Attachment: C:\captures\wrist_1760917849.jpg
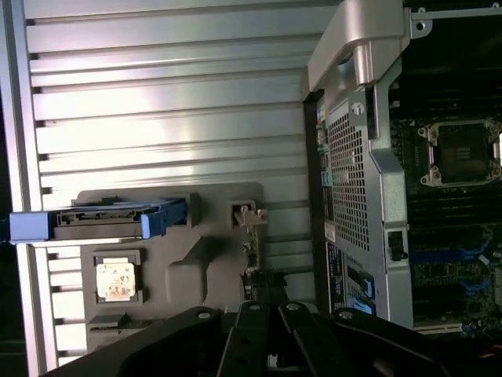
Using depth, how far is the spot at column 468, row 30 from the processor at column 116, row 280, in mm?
406 mm.
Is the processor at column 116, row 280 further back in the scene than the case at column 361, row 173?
Yes.
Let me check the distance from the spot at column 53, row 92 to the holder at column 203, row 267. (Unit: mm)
300 mm.
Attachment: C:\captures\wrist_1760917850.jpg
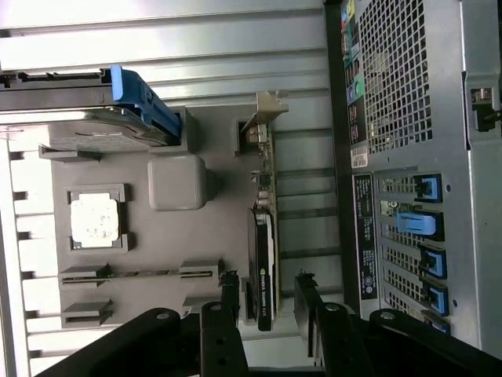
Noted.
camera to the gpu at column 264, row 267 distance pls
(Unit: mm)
228 mm.
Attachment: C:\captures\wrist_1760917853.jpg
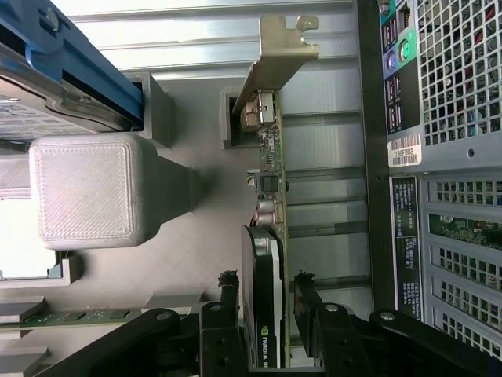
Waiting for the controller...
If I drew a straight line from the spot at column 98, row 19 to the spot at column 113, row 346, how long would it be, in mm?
225 mm.
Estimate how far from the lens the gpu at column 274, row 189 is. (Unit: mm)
144 mm.
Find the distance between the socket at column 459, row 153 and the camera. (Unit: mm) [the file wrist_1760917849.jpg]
353 mm.
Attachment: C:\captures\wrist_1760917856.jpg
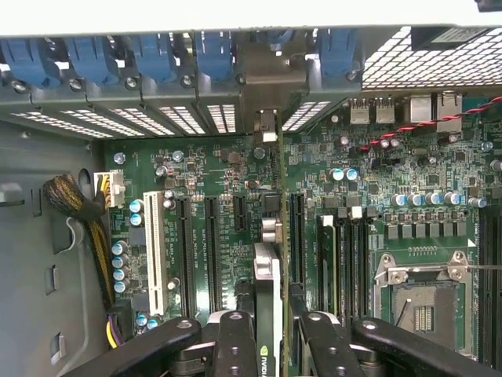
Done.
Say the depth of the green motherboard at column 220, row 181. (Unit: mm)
225 mm.
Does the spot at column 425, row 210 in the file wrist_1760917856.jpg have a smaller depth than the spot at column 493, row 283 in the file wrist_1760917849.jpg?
Yes.
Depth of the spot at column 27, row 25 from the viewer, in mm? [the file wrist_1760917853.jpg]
78 mm.
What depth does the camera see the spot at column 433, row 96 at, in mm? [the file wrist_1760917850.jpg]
161 mm.
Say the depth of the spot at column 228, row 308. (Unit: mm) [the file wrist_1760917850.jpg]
105 mm.
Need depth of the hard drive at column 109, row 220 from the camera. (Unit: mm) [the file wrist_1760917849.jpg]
216 mm.
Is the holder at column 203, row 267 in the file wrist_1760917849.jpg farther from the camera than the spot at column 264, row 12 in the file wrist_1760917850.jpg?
No.
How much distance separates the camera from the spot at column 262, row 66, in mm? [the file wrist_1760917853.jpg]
104 mm.
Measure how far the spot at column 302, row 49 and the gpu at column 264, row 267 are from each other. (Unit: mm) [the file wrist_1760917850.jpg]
214 mm.
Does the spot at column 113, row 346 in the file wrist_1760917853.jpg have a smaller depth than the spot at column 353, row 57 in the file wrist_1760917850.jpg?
Yes.
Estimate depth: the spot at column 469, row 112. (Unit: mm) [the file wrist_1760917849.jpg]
353 mm.
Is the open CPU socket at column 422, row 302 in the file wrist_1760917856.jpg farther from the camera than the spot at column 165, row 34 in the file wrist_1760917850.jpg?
No.
